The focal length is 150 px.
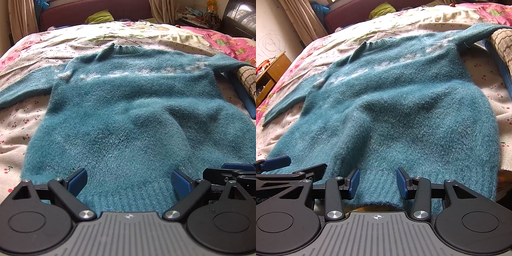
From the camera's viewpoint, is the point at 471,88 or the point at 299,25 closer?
the point at 471,88

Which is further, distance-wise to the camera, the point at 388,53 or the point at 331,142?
the point at 388,53

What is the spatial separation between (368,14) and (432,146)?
2.256 meters

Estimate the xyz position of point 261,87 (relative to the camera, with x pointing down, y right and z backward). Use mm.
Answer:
(-437, -1253, -1080)

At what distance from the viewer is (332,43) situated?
2.887 ft

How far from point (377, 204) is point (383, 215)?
0.105 m

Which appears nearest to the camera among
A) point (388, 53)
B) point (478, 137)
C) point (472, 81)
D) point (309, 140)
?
point (478, 137)

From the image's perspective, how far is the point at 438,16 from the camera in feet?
1.717

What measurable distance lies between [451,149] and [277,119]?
1.919ft

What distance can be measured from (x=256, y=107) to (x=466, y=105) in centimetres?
153.1

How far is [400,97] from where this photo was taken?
236 mm

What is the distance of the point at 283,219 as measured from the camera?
0.042 metres

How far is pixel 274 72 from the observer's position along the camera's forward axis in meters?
1.158

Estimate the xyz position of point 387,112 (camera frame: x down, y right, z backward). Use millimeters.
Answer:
(-24, 5, -228)

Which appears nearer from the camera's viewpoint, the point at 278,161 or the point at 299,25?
the point at 278,161

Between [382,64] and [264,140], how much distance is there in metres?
0.500

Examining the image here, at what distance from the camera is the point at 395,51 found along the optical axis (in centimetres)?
39.1

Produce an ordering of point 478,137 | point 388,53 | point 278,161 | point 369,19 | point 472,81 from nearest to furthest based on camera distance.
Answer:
1. point 478,137
2. point 278,161
3. point 472,81
4. point 388,53
5. point 369,19

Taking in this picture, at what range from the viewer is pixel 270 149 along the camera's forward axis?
0.279m

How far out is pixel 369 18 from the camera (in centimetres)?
165.5

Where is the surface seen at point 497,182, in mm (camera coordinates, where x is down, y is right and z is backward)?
(55, 121, -113)

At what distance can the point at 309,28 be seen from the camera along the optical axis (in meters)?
1.725

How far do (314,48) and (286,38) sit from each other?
4.594 ft
